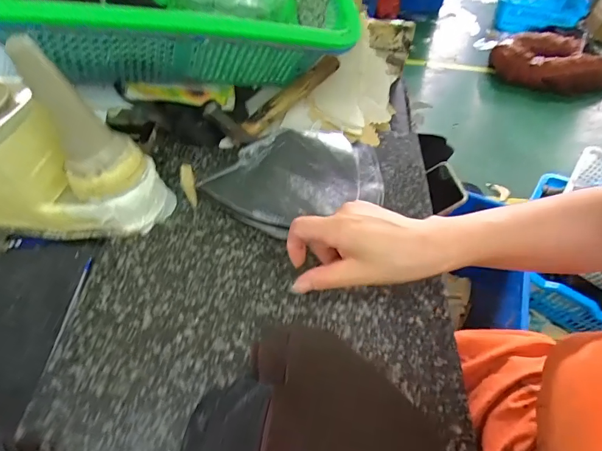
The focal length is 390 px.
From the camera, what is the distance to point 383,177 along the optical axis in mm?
472

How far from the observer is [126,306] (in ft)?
1.158

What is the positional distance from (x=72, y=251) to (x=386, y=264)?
324mm

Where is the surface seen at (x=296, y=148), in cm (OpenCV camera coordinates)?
(-0.5, -9.0, 44.6)

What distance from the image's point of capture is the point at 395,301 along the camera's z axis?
0.372 meters

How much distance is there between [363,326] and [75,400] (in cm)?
24.3

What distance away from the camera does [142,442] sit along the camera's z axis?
286 mm

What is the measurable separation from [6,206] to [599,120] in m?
2.607

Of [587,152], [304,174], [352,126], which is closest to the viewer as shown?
[304,174]

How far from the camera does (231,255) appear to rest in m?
0.395

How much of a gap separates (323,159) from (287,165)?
1.85 inches

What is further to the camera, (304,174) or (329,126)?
(329,126)

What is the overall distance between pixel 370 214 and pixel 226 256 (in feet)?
0.518

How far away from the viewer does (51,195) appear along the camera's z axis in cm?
36.8

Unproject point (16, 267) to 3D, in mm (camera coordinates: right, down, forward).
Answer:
(-286, 43, 388)

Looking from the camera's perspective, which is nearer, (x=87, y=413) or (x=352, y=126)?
(x=87, y=413)

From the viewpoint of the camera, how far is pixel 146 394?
1.008 ft

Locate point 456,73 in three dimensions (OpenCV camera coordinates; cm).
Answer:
(86.5, -84.6, 214.8)

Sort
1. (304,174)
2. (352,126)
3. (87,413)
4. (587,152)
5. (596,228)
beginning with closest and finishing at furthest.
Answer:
(87,413) → (596,228) → (304,174) → (352,126) → (587,152)

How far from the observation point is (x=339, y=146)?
1.574ft

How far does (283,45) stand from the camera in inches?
16.93

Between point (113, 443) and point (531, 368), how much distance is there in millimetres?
384

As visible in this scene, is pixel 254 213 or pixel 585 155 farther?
pixel 585 155
